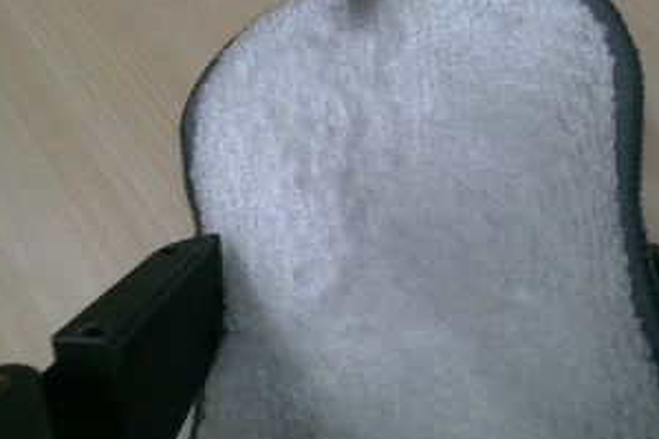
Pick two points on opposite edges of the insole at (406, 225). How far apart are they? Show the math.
Physical size ≈ 7.9 cm
Opposite edges: (201, 225), (638, 225)
Apparent size = 638 − 201 = 437 px
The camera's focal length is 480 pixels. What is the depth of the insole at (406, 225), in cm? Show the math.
Depth = focal length × physical size / apparent size = 480 × 7.9 / 437 = 8.7 cm
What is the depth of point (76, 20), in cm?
13.8
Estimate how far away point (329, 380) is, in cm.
8.1
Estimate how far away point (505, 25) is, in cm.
9.5
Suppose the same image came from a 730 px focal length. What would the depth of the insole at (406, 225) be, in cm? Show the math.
Depth = focal length × physical size / apparent size = 730 × 7.9 / 437 = 13.2 cm
